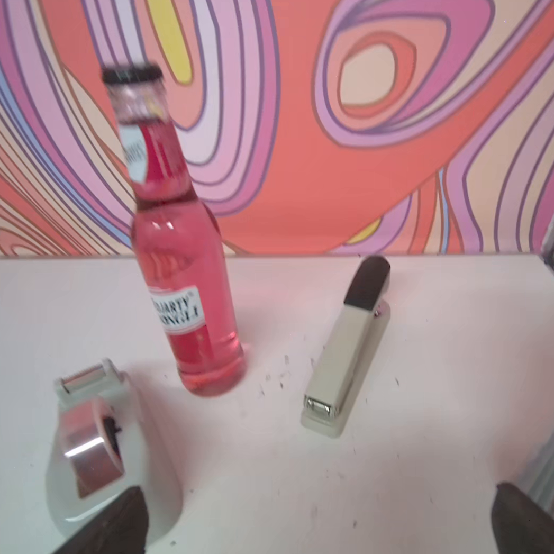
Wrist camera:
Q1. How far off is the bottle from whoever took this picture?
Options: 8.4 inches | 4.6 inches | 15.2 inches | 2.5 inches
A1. 8.4 inches

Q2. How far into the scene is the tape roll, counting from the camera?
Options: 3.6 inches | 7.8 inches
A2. 7.8 inches

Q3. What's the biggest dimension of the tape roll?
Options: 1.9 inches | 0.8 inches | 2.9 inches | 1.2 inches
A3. 1.9 inches

